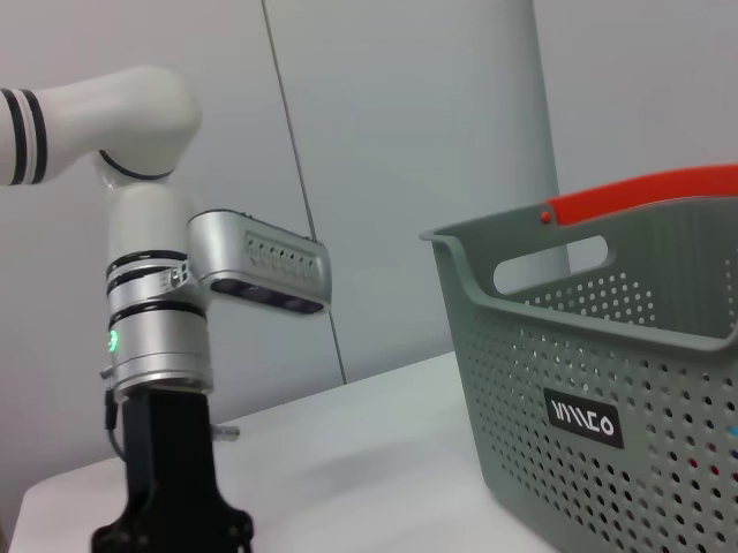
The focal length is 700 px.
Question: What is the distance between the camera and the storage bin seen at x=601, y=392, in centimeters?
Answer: 35.0 centimeters.

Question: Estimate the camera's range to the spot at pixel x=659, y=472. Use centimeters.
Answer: 32.8 centimeters.

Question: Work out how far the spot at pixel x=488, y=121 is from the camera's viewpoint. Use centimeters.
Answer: 91.7 centimeters.

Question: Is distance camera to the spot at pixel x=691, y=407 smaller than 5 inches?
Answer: No.

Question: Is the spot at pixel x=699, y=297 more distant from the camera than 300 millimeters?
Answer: Yes.

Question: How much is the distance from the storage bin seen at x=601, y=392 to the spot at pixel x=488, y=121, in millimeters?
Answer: 626 millimeters.

